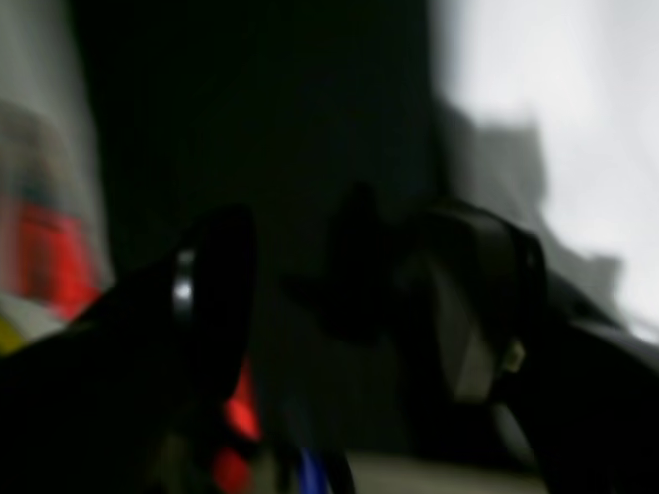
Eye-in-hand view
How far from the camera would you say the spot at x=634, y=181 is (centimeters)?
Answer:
15.8 centimeters or so.
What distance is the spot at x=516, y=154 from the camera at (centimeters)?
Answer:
Approximately 18.1 centimeters.
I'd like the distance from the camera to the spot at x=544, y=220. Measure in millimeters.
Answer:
Looks like 174 millimeters.
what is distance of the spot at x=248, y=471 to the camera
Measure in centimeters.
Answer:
The depth is 25.7 centimeters.
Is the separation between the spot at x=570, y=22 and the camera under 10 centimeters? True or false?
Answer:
False
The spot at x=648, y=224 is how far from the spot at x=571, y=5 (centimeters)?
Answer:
Close to 8.7 centimeters.
